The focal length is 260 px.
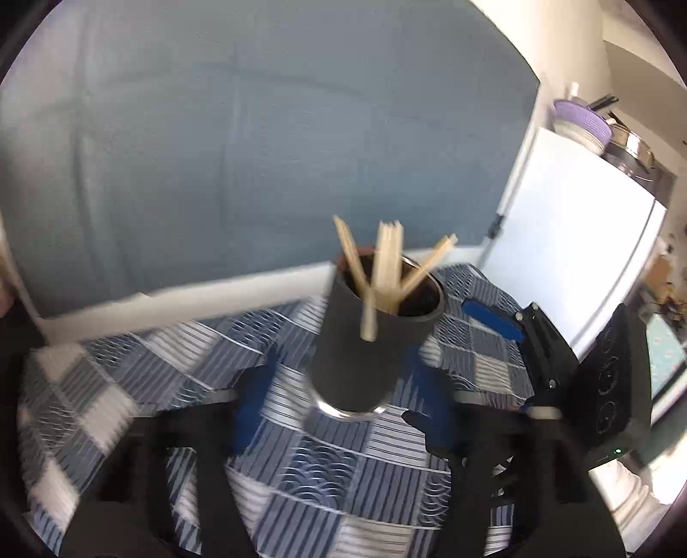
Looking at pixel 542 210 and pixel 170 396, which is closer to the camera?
pixel 170 396

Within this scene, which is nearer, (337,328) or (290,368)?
(337,328)

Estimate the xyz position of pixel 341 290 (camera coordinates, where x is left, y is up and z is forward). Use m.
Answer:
(0.001, -0.008, 0.196)

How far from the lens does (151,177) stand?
0.780 feet

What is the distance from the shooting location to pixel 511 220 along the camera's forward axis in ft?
2.48

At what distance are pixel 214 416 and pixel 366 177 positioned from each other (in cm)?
40.2

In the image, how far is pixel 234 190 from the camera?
1.020 ft

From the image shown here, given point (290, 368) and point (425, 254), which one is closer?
point (290, 368)

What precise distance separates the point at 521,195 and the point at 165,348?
3.271 feet

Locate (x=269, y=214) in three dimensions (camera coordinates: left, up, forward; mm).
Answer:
(105, 93, 363)

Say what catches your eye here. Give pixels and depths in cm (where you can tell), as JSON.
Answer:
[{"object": "white fridge", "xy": [571, 240]}, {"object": "blue-and-white chequered tablecloth", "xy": [334, 472], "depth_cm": 21.5}, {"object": "dark cup", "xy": [365, 343], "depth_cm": 20.0}]

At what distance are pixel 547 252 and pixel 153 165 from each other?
983 millimetres

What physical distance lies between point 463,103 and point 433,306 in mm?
437

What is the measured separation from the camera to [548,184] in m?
0.61

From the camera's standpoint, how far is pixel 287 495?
0.18 metres

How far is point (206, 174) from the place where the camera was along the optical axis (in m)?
0.28

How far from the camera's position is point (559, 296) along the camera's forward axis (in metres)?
0.64

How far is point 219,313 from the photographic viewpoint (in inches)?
13.81
